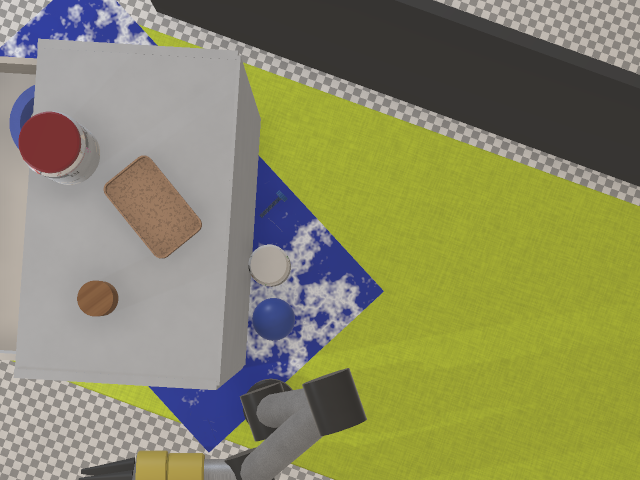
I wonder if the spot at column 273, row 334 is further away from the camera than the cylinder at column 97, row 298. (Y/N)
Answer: Y
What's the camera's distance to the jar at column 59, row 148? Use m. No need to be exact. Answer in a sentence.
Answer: It's 1.4 m away.
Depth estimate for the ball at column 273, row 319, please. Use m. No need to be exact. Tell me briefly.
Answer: Roughly 2.0 m.
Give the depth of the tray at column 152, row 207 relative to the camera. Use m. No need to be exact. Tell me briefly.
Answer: Close to 1.5 m.
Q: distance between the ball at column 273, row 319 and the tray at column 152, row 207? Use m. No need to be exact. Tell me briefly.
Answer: 0.5 m
